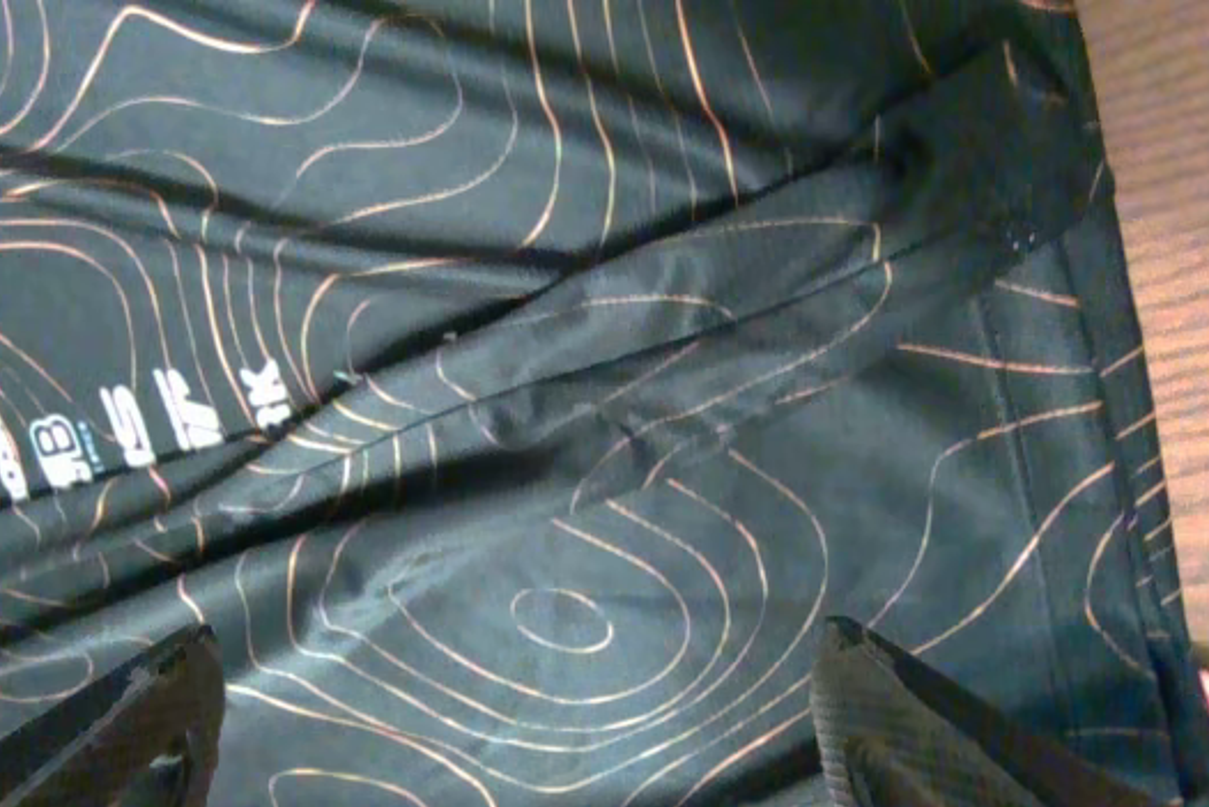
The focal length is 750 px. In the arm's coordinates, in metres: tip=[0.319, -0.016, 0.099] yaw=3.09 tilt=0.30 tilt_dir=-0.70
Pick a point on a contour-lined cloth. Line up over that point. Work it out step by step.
Contour-lined cloth: at (564, 460)
Going straight down, the gripper lands at: (612, 443)
Offset right in the picture ≈ -0.013 m
Offset up in the picture ≈ -0.006 m
Picture right, in the arm's axes = (cos(yaw), sin(yaw)) = (cos(3.09), sin(3.09)) = (-0.999, 0.052)
Picture up, in the arm's axes = (-sin(yaw), cos(yaw)) = (-0.052, -0.999)
Move = offset right · picture right + offset up · picture up = -0.013 · (-0.999, 0.052) + (-0.006) · (-0.052, -0.999) = (0.013, 0.005) m
Target = tip + move = (0.319, -0.016) + (0.013, 0.005) = (0.332, -0.011) m
Length of the move = √(0.013² + 0.005²) = 0.014 m
Lined up already (within 0.02 m)? 0.014 < 0.02, so yes
